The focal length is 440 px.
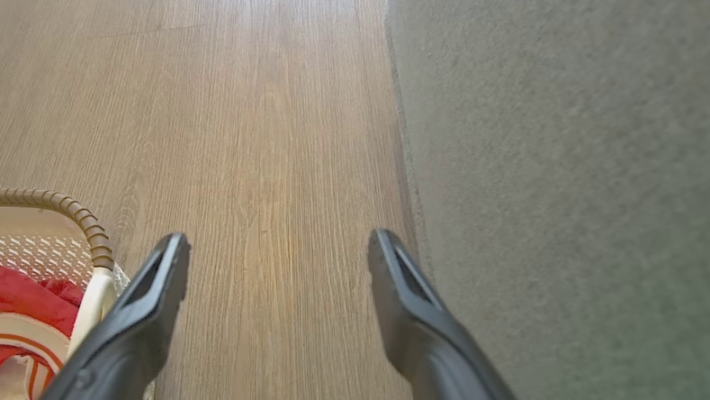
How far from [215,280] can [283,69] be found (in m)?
0.255

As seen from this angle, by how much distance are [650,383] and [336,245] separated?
31.6cm

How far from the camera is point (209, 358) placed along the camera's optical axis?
0.354 m

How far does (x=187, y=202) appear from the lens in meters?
0.422

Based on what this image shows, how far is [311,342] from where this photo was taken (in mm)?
362

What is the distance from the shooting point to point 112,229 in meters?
0.408

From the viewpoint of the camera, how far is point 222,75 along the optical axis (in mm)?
501

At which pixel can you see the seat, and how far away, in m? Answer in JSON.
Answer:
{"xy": [643, 163], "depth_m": 0.093}

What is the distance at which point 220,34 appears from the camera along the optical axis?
0.536 metres

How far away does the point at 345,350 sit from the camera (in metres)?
0.358

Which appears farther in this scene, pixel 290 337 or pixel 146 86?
pixel 146 86

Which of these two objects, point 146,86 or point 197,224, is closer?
point 197,224

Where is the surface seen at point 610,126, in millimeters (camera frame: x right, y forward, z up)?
(53, 102, 16)

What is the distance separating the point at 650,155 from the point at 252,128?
41.2 cm

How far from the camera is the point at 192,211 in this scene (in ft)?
1.370

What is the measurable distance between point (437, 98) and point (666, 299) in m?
0.148

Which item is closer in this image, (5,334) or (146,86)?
(5,334)

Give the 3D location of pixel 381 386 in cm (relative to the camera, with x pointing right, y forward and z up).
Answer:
(1.8, 34.7, -13.8)
